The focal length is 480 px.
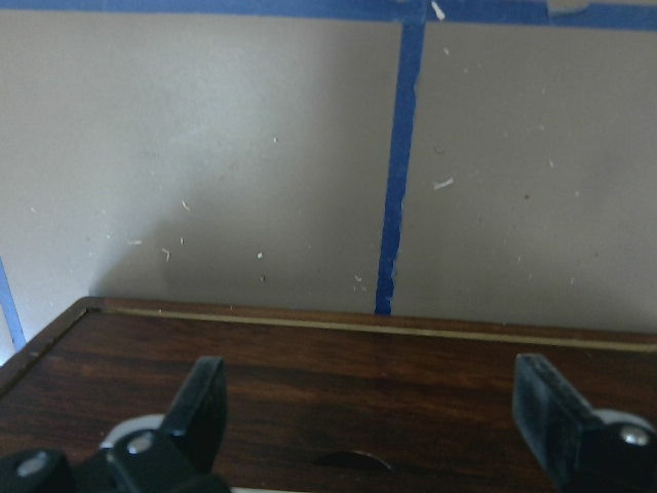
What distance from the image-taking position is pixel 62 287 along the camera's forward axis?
296 millimetres

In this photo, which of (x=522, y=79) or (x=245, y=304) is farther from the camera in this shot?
(x=245, y=304)

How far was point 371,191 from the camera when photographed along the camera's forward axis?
24.4 centimetres

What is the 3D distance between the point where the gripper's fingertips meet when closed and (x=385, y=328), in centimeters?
10.6

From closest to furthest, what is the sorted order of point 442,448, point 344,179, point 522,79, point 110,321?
point 442,448 < point 522,79 < point 344,179 < point 110,321

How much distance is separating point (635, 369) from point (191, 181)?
24.4 cm

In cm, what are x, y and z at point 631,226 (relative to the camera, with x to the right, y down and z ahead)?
(14.5, -0.9, 23.5)

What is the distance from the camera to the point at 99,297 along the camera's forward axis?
290 millimetres

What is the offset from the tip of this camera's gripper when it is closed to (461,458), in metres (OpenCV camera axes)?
(0.037, 0.045, 0.029)

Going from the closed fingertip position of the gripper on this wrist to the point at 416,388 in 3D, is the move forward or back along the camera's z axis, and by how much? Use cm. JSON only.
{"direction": "forward", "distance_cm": 6.5}

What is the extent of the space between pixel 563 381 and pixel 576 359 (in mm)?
136

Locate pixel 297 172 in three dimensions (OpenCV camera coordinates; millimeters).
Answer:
(-20, -37, 245)

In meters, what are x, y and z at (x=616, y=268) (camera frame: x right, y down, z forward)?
(0.143, 0.012, 0.246)

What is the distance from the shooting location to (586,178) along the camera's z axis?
0.748 feet

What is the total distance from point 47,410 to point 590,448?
0.213 meters

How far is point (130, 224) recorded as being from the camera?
0.270 meters

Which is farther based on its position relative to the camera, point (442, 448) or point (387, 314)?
point (387, 314)

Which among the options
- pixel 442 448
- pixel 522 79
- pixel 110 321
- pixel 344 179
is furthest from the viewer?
pixel 110 321

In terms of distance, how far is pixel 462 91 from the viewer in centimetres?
21.8

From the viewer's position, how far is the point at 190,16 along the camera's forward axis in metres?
0.219

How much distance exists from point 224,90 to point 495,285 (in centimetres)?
17.1

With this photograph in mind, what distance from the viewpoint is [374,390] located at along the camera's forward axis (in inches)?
8.75

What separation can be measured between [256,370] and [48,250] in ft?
0.503

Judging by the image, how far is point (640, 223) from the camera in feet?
0.768

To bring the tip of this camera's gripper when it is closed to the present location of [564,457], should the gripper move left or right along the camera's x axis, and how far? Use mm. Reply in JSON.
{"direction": "right", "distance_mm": 39}

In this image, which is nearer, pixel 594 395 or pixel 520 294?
pixel 594 395

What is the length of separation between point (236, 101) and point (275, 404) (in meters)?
0.144
